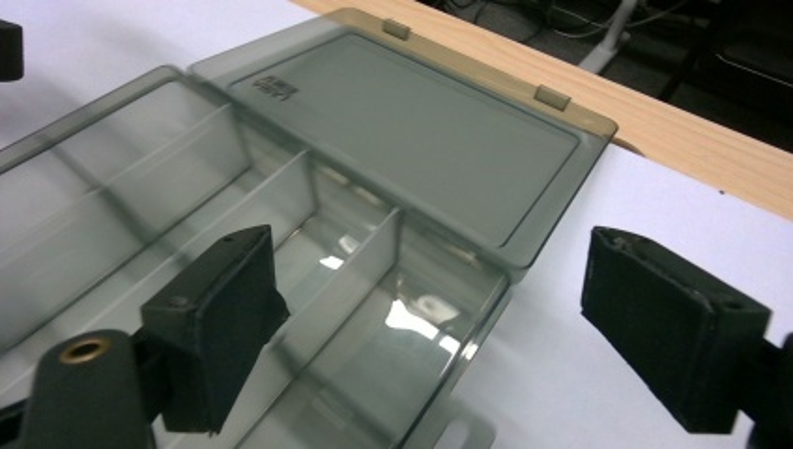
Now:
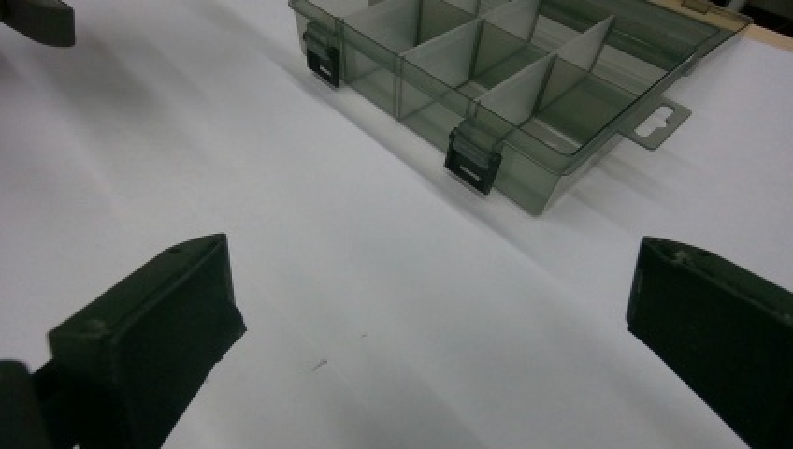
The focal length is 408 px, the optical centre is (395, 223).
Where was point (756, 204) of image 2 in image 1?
out of view
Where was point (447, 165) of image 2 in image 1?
out of view
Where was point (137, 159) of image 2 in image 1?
out of view
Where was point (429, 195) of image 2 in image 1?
out of view
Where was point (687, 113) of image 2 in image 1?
[489, 439]
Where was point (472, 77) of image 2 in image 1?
hidden
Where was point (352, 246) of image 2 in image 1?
out of view
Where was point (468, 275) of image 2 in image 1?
out of view
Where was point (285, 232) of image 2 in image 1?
out of view
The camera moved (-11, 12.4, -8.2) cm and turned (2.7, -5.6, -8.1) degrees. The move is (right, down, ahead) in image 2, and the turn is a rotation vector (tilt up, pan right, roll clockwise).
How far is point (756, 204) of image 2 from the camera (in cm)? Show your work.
In image 1: out of view, so can't triangulate
Depth: about 20.5 cm
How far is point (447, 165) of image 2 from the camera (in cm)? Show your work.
In image 1: out of view, so can't triangulate
Depth: about 20.4 cm
